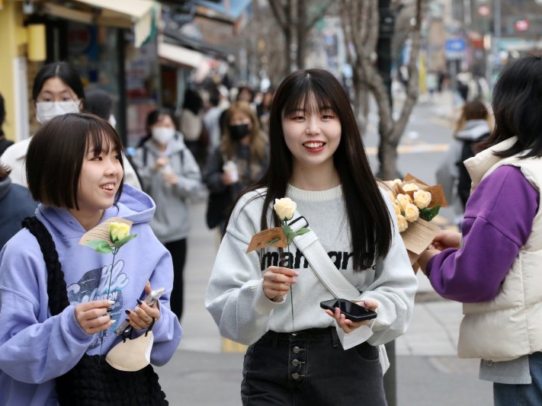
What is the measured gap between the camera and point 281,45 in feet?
204

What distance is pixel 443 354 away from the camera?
38.5ft

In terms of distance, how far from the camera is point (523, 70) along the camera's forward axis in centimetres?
537

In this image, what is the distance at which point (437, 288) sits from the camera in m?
5.54

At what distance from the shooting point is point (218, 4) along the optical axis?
32.7m

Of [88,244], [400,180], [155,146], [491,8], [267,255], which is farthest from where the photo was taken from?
[491,8]

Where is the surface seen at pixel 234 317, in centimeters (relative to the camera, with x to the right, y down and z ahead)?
(-12, 39, 507)

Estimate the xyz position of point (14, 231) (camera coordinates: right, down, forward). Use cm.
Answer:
(-109, 12, 639)

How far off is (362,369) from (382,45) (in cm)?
884

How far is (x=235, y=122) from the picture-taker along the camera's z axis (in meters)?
13.5

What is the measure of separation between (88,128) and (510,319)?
1599mm

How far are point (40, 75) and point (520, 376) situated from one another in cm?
389

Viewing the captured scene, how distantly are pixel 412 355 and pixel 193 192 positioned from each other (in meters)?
2.15

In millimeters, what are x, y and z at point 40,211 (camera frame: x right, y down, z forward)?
(-746, 27, 4879)

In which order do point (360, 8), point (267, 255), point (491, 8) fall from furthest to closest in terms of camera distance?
point (491, 8) → point (360, 8) → point (267, 255)

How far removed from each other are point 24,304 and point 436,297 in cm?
1052

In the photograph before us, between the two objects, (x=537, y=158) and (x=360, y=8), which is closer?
(x=537, y=158)

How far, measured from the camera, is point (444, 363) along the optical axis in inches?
444

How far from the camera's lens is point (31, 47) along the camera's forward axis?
50.7 feet

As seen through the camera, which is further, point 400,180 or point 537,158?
point 400,180

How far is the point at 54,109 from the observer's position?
8051 mm

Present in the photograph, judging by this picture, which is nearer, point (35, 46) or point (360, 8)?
point (35, 46)

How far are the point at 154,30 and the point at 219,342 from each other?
6781 millimetres
